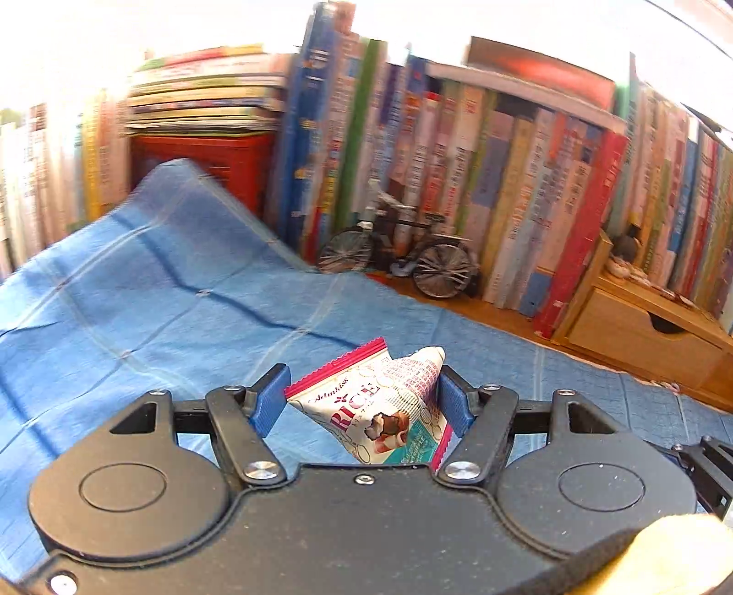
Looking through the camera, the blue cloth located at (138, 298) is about 27.3 centimetres away.
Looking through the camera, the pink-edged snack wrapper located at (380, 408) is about 12.1 centimetres away.
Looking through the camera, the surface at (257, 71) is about 29.3 centimetres away.
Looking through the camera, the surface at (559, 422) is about 7.4 centimetres away.
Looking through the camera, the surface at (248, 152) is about 33.0 centimetres away.
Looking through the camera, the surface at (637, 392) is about 26.4 centimetres away.
